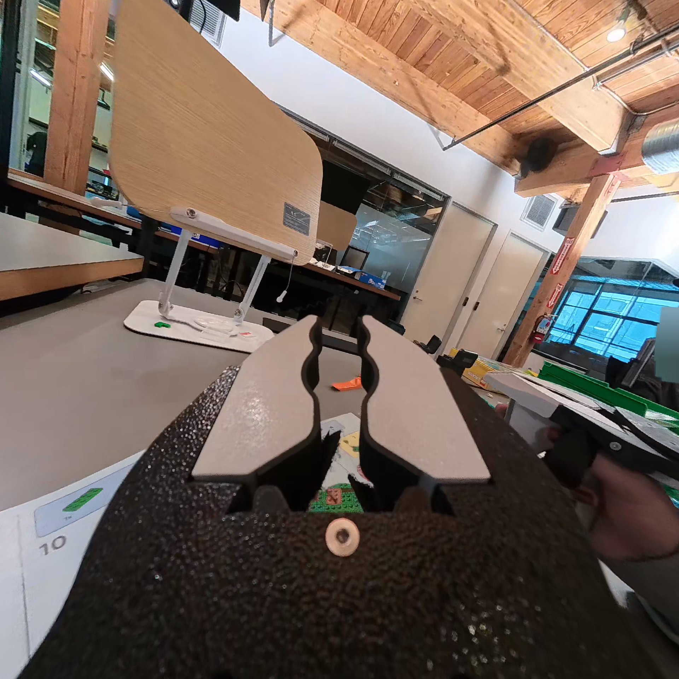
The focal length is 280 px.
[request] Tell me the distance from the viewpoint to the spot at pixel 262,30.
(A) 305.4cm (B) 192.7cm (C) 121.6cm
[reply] A
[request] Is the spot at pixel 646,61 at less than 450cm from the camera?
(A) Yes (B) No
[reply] A
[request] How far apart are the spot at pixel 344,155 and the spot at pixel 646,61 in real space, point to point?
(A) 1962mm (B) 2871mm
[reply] B
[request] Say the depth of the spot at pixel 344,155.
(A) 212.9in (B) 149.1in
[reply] B
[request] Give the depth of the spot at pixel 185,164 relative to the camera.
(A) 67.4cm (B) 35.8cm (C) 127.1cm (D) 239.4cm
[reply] B
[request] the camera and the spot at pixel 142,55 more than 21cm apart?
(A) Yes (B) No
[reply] A
